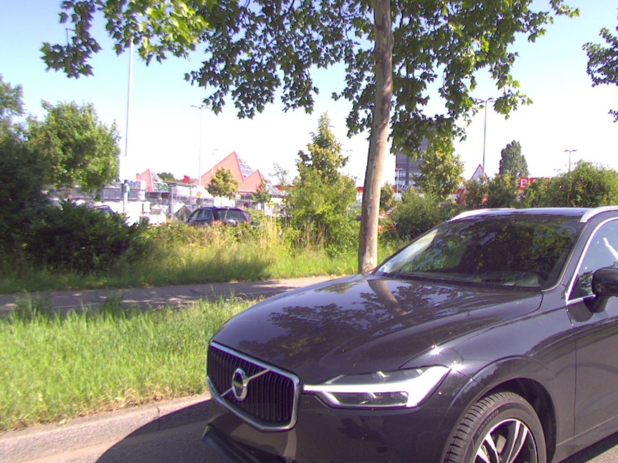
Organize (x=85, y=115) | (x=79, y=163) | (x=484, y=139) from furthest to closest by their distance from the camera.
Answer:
(x=484, y=139), (x=79, y=163), (x=85, y=115)

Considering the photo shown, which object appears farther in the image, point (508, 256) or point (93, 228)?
point (93, 228)

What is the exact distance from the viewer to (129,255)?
43.8 feet

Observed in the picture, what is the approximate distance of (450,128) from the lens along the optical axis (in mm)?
9283

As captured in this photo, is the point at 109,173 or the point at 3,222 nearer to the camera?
the point at 3,222

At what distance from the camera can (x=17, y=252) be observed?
12160 mm

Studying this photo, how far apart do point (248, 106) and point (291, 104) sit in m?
1.41

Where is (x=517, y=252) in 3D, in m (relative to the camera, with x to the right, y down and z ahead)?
(1.78, 0.17, 4.49)

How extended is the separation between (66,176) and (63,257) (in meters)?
21.7

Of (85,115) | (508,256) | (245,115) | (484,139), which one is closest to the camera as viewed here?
(508,256)

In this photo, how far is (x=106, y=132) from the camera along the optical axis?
32.7 metres

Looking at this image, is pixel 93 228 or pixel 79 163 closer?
pixel 93 228

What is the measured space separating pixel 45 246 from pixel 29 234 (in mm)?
774

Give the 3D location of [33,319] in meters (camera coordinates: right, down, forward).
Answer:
(-2.87, 0.89, 6.12)

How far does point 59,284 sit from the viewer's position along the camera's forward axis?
11308mm

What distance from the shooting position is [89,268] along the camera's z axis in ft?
41.8

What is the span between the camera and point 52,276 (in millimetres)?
12024

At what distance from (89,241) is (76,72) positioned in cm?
680

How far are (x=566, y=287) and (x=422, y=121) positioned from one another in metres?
6.62

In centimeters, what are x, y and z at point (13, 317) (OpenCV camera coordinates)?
(-340, 96, 678)

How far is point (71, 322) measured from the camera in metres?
6.46

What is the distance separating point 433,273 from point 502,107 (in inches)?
259

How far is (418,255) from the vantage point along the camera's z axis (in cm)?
435
